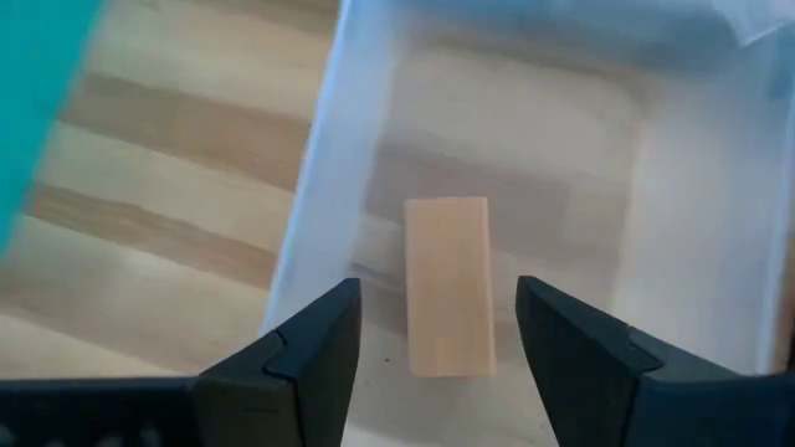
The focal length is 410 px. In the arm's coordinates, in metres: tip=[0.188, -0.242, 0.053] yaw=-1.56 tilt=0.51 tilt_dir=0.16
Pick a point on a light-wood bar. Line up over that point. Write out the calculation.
Light-wood bar: pixel (446, 287)
Going straight down, the gripper lands at: (442, 290)
Gap right in the image: about 0.001 m
Gap up in the image: about 0.002 m
Image right, in the arm's axes = (cos(yaw), sin(yaw)) = (cos(-1.56), sin(-1.56)) = (0.011, -1.000)
Image up, in the arm's axes = (-sin(yaw), cos(yaw)) = (1.000, 0.011)
Move = gap right * image right + gap up * image up = 0.001 * (0.011, -1.000) + 0.002 * (1.000, 0.011) = (0.002, -0.001) m
Goal = tip + move = (0.188, -0.242) + (0.002, -0.001) = (0.190, -0.243) m
Distance to move = sqrt(0.002^2 + (-0.001)^2) = 0.002 m
Lined up before moving (within 0.02 m)? 0.002 < 0.02, so yes
